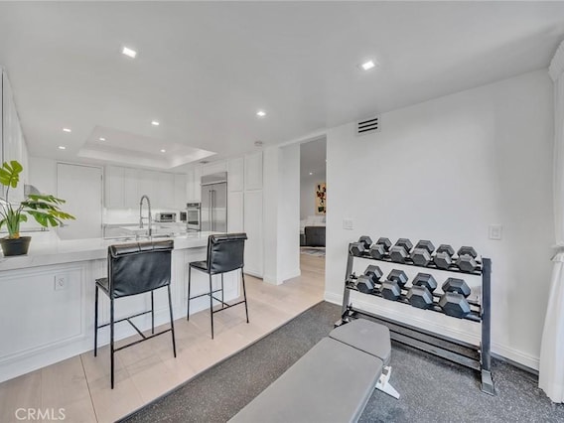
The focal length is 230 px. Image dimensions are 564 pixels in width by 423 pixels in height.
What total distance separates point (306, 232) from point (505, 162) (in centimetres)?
592

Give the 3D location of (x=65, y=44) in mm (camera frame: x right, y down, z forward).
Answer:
(-1520, -1171, 1611)

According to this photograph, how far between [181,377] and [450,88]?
11.5 ft

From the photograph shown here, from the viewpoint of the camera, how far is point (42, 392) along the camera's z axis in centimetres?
162

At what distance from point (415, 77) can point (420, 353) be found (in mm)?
2508

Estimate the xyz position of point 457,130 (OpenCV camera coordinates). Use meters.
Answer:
(1.74, -0.81, 2.37)

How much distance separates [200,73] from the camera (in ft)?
6.55

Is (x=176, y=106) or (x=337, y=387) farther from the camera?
(x=176, y=106)

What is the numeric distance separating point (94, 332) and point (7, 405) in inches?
24.4

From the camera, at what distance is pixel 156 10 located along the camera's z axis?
4.46ft

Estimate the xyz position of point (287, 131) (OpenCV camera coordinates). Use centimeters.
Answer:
(8, -117, 344)

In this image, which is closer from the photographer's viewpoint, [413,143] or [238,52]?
[238,52]

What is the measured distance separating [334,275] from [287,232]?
4.09 ft

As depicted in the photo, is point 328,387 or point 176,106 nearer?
point 328,387

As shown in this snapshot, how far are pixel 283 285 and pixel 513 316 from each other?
2.81 m

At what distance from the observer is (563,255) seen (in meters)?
1.65

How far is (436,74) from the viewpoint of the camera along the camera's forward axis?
2.06 meters

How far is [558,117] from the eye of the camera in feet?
5.85

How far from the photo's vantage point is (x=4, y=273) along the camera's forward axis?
173 cm

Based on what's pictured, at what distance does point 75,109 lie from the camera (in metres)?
2.63

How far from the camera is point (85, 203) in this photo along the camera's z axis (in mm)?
5235

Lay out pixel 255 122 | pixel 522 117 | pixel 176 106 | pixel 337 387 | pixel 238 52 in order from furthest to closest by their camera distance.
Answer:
pixel 255 122, pixel 176 106, pixel 522 117, pixel 238 52, pixel 337 387

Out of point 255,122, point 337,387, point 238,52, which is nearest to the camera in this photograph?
point 337,387
